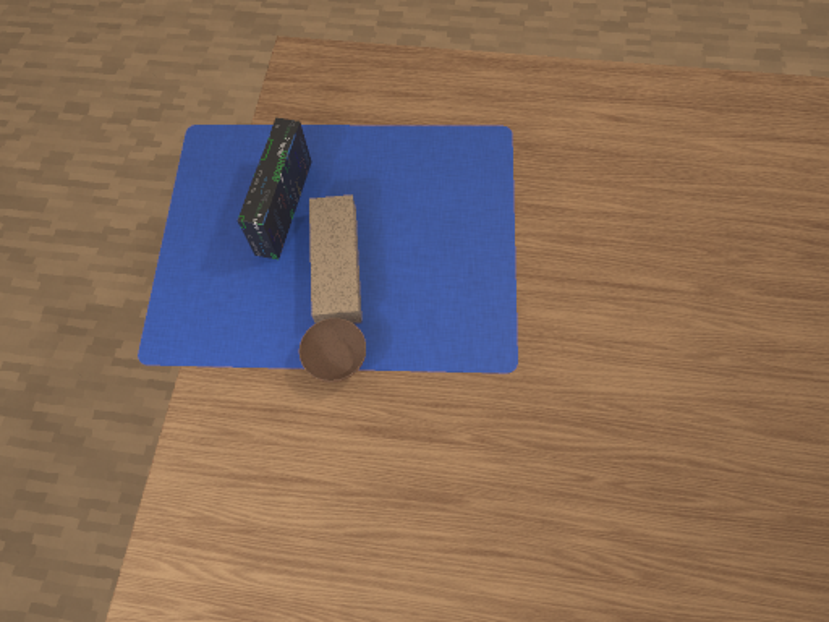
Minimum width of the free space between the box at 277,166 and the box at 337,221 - 2.8 cm
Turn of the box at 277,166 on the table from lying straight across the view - 78 degrees
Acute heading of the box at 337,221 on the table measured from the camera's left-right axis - 85 degrees
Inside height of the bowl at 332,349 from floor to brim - 3.1 cm
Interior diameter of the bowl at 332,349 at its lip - 8.5 cm
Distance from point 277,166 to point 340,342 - 25.4 cm
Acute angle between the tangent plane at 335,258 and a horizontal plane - 0 degrees
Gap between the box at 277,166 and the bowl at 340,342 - 13.1 cm
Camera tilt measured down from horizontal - 65 degrees
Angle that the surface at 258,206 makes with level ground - 1 degree
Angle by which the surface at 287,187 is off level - 90 degrees
